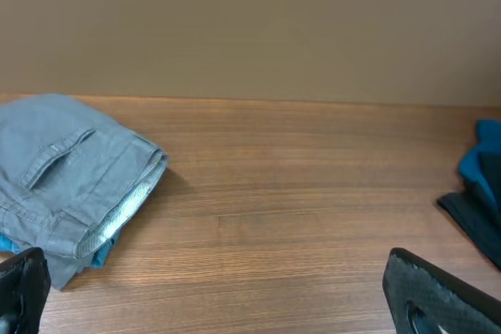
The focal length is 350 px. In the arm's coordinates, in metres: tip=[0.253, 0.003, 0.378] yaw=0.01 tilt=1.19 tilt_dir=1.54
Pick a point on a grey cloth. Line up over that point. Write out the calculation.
Grey cloth: at (48, 172)
Where the gripper would land: below the picture
Gap right in the picture: about -0.197 m
Gap up in the picture: about 0.246 m
Picture right, in the arm's axes = (cos(yaw), sin(yaw)) = (cos(0.01), sin(0.01)) = (1.000, 0.010)
Picture up, in the arm's axes = (-sin(yaw), cos(yaw)) = (-0.010, 1.000)
Move = gap right * picture right + gap up * picture up = -0.197 * (1.000, 0.010) + 0.246 * (-0.010, 1.000) = (-0.199, 0.244) m
Target = tip + move = (0.253, 0.003) + (-0.199, 0.244) = (0.054, 0.247) m
Distance to move = sqrt((-0.199)^2 + 0.244^2) = 0.315 m
Already lined up (within 0.02 m)? 0.315 >= 0.02, so no
